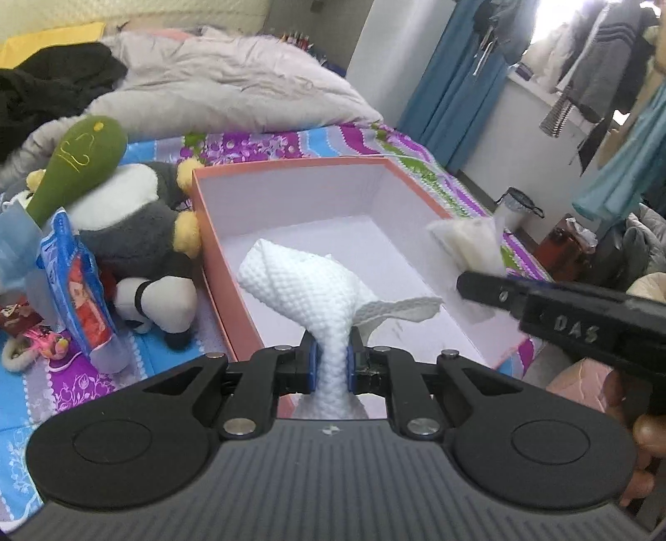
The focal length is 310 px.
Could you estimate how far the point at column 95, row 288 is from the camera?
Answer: about 24.2cm
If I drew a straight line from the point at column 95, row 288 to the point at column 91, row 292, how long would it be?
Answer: about 4.4cm
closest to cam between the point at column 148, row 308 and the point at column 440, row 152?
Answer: the point at column 148, row 308
